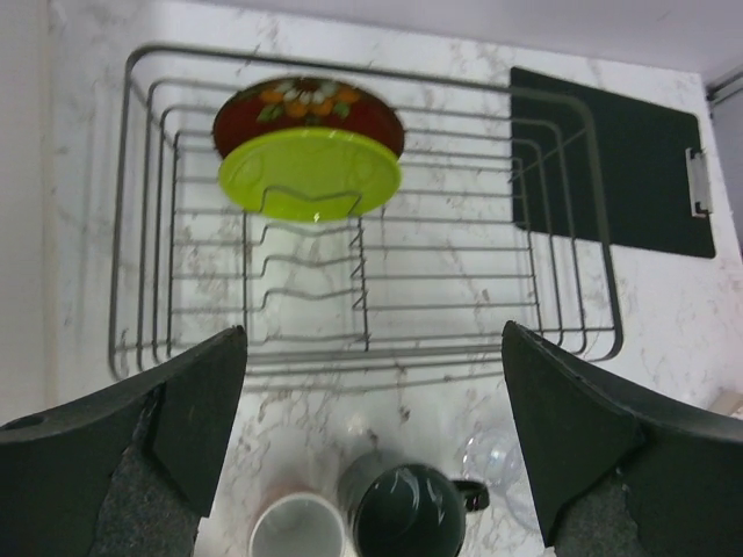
(1) Considering only the image, should the cup be slid left or right to align with the gripper? Answer in JSON.
Solution: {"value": "left"}
(2) In this frame, does nudging the dark red flowered bowl at (285,103) right put more distance between it and the gripper? Answer in JSON.
Solution: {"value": false}
(3) If the lime-green plate at (308,174) were slid to the cup, which way would it move in the image, down or up? Answer in JSON.
Solution: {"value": "down"}
(4) The dark red flowered bowl at (285,103) stays where it is. Does the cup need to move up or down in the image to get there? Answer in JSON.
Solution: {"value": "up"}
